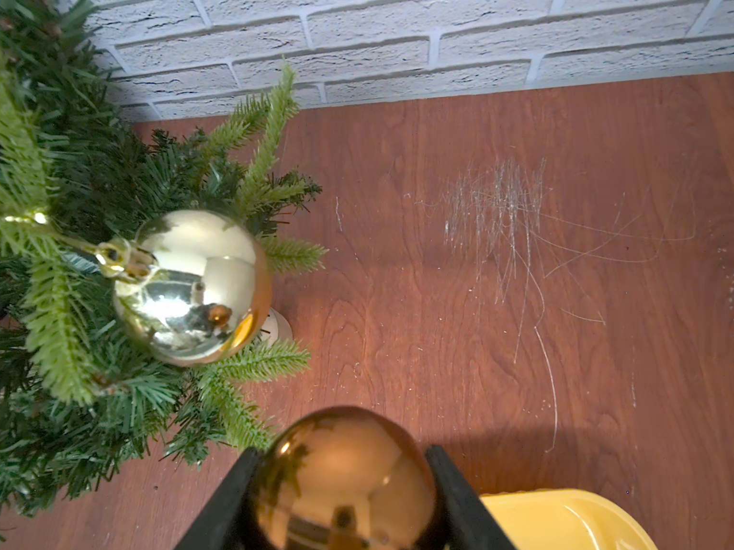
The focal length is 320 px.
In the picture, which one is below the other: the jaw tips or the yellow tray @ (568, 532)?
The yellow tray @ (568, 532) appears below the jaw tips in the picture.

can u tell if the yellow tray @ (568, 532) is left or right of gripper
Confirmed: right.

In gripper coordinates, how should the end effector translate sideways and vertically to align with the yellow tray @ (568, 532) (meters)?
Move 0.197 m to the right and 0.227 m down.

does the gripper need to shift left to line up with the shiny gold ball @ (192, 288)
Yes.

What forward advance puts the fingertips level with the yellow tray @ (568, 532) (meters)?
About 0.103 m along the axis.

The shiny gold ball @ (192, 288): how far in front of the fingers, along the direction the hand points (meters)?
0.033 m along the approach axis.

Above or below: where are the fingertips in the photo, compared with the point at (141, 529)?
In the photo, the fingertips are above the point at (141, 529).

